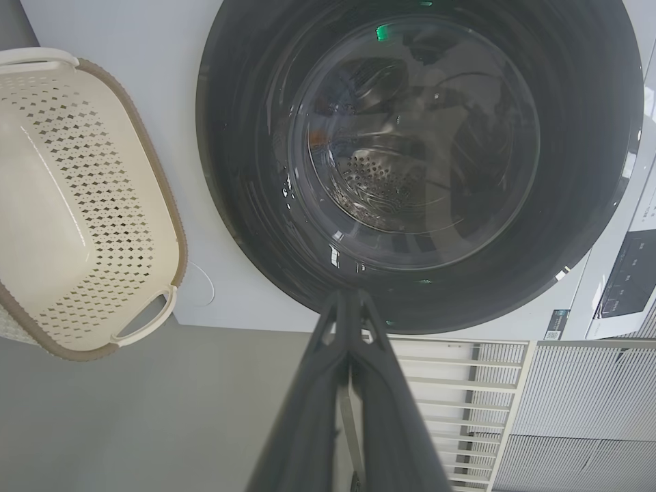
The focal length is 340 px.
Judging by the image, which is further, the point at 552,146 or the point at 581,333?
the point at 581,333

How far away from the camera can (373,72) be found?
1.145 ft

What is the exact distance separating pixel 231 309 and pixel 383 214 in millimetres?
311

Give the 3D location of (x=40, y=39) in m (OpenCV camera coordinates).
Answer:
(-0.335, -0.241, 0.393)

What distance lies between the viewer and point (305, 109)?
38.2 centimetres

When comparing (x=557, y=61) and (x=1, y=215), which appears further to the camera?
(x=1, y=215)

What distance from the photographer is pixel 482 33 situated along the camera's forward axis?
295mm

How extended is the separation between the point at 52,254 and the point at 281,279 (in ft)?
0.965

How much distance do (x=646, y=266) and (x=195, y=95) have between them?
58.2 cm

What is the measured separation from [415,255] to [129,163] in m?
0.380

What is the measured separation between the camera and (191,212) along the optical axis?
0.481 meters

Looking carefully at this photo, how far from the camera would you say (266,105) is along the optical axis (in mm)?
356

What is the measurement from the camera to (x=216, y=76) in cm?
33.8

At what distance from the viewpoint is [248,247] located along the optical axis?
43.4 centimetres

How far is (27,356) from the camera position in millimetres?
411

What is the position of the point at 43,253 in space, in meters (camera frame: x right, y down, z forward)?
(-0.355, 0.009, 0.436)

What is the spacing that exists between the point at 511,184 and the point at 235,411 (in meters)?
0.833

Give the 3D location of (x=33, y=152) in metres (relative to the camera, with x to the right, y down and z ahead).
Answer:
(-0.358, -0.115, 0.419)

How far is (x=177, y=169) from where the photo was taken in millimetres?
447

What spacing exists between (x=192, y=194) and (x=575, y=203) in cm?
46.1

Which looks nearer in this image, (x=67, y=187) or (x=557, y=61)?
(x=557, y=61)
